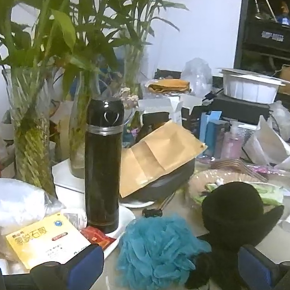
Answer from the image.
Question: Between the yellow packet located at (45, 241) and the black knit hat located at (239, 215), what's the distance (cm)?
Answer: approx 32.3 centimeters

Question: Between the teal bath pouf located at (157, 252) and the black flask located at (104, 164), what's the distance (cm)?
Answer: approx 17.4 centimeters

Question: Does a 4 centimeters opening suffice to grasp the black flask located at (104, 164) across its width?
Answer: no

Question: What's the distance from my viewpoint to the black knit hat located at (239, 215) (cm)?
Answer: It's 47.3 centimeters away.

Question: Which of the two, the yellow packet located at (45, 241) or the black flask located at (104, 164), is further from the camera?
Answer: The black flask is the farther one.

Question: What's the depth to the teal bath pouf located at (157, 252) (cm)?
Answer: 36.0 centimeters.

